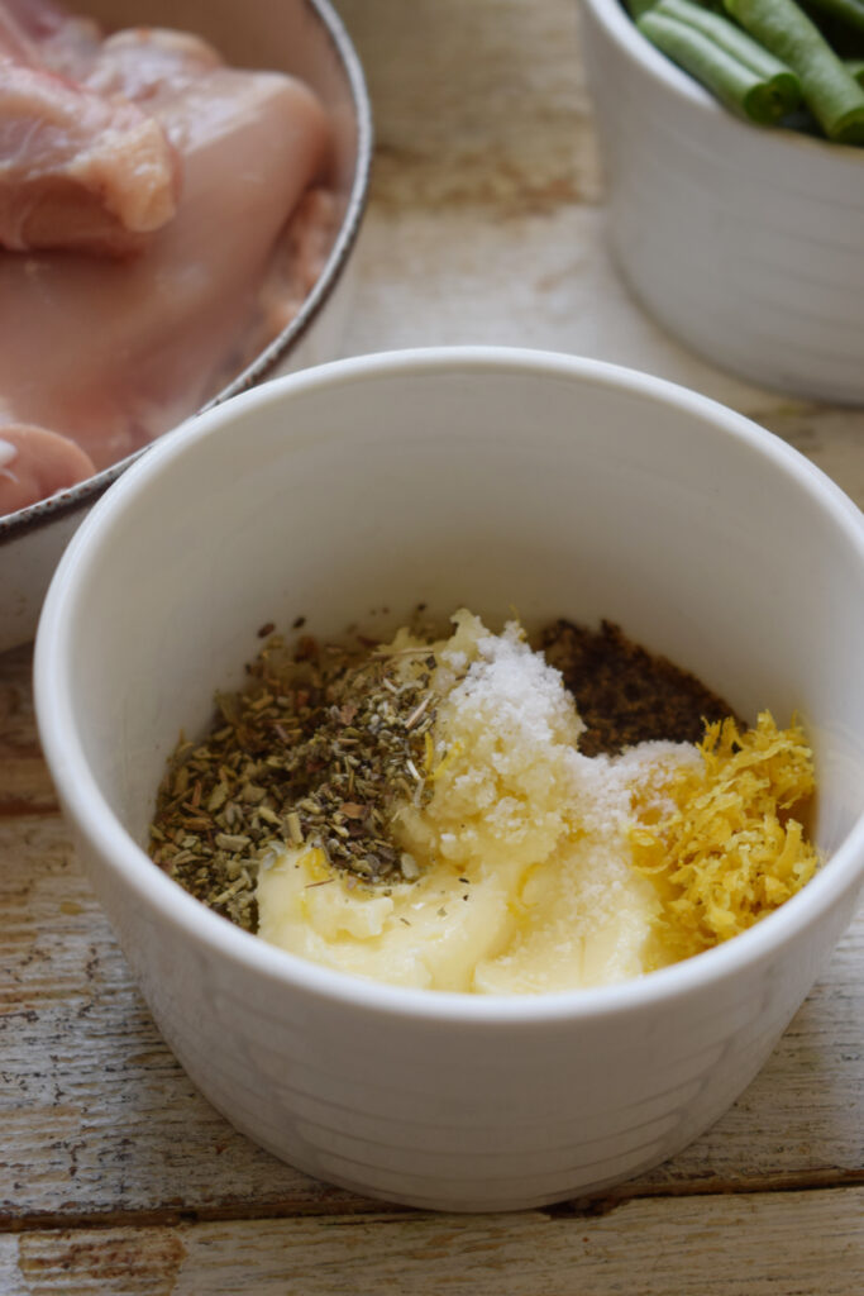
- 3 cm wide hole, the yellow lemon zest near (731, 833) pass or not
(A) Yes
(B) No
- (A) Yes
